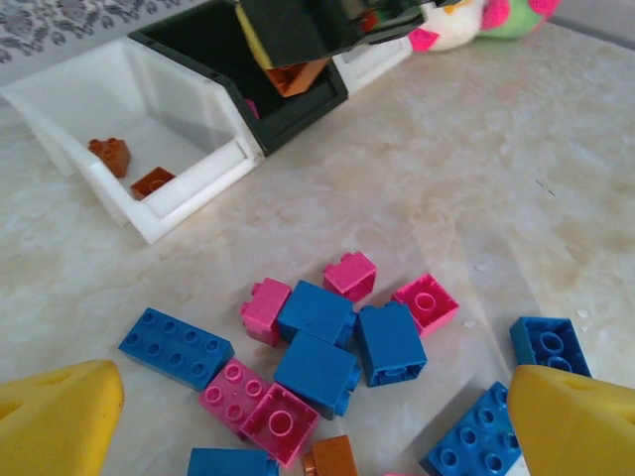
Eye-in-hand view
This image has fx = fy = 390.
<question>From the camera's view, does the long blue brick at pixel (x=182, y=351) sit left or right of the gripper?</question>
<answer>left</answer>
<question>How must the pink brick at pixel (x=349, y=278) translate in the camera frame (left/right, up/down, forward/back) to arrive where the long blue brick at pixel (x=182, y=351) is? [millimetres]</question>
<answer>left 105, down 44, back 17</answer>
